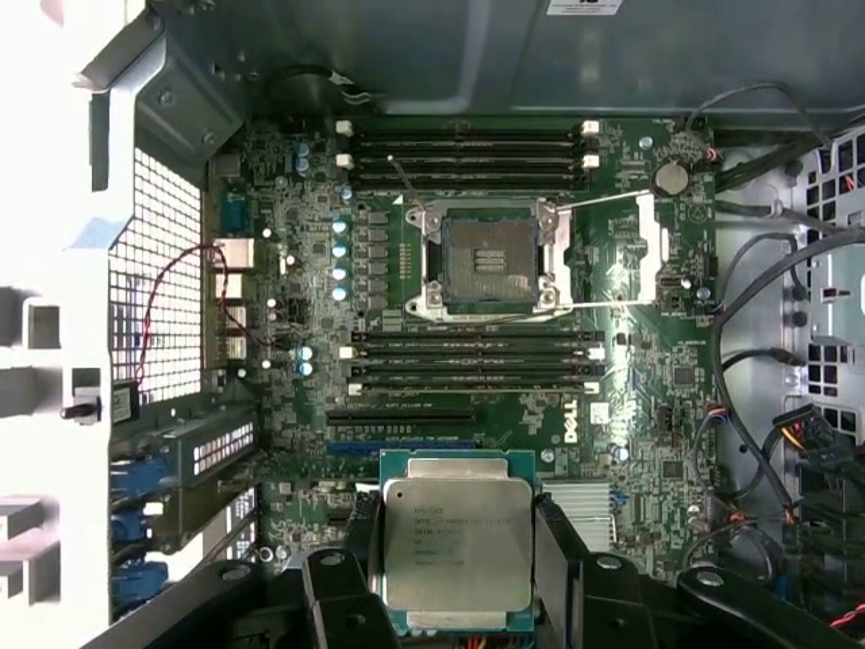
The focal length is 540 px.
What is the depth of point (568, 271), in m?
0.321
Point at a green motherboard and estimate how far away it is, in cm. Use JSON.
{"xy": [481, 283], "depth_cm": 33.1}
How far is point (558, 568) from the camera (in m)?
0.118
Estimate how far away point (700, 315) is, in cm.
33.6
